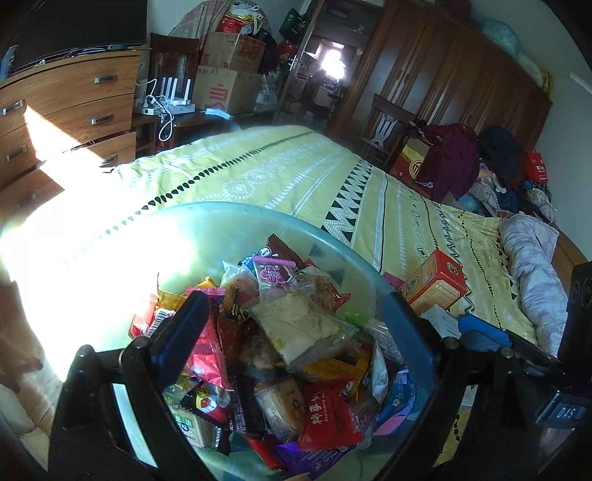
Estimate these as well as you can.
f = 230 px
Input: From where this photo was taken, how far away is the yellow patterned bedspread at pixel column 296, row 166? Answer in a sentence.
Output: Relative to the camera, the yellow patterned bedspread at pixel column 296, row 166 sits at a depth of 72.1 centimeters.
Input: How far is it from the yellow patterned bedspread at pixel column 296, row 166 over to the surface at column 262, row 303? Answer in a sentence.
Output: The direct distance between the yellow patterned bedspread at pixel column 296, row 166 and the surface at column 262, row 303 works out to 58.7 centimeters.
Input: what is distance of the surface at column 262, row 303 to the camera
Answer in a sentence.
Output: In this image, the depth of the surface at column 262, row 303 is roughly 21.2 centimeters.
